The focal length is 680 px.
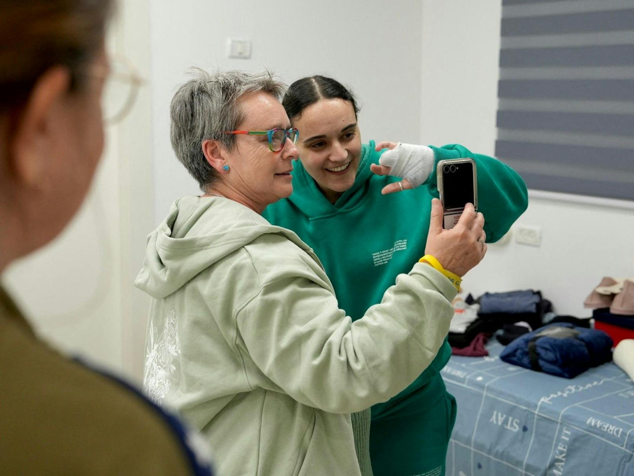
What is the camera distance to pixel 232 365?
117 centimetres

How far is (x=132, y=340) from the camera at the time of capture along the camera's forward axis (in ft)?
10.2

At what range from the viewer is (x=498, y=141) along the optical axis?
3.62 meters

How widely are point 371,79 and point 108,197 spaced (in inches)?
65.6

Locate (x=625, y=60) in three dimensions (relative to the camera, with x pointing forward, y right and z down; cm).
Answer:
(308, 140, -81)

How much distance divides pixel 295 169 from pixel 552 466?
1.49 m

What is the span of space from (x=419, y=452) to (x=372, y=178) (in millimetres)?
693

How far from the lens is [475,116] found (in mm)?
3748

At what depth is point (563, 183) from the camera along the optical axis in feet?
11.1

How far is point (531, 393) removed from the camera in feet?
8.45

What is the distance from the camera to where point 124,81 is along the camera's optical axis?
459mm

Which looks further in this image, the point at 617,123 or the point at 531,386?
the point at 617,123

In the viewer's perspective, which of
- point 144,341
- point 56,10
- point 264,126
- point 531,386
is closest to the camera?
point 56,10

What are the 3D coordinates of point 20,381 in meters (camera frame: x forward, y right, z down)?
(0.38, -0.17, 0.08)

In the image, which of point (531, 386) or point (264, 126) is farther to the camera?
point (531, 386)

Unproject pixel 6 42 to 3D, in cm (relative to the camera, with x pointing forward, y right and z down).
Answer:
(36, -16, -10)

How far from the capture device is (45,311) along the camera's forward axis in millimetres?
2988

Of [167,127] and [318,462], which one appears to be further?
[167,127]

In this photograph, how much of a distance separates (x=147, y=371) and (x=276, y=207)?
1.85 ft

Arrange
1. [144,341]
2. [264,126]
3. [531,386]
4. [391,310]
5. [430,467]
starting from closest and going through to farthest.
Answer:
[391,310] < [264,126] < [430,467] < [531,386] < [144,341]

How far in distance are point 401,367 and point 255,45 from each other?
8.32 ft

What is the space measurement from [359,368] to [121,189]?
7.13ft

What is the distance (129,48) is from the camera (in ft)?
9.49
